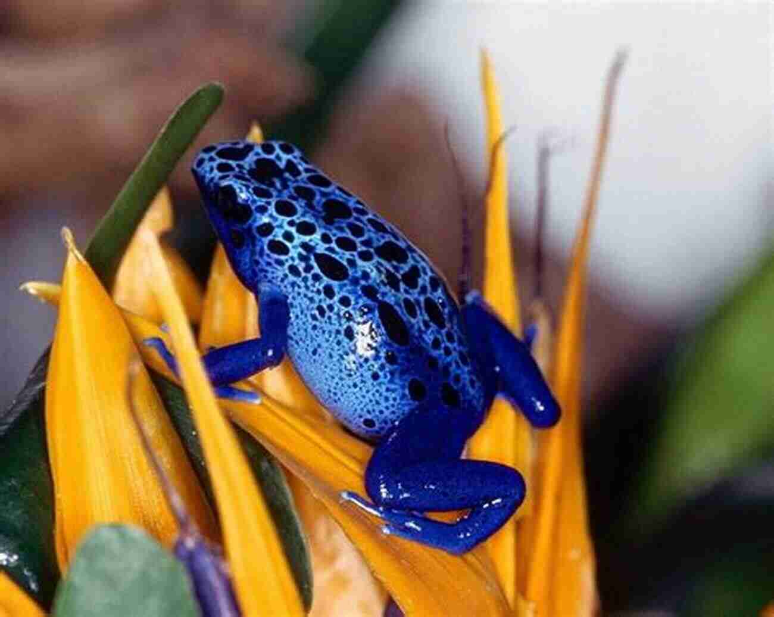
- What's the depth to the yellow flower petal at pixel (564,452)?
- 26.4 cm
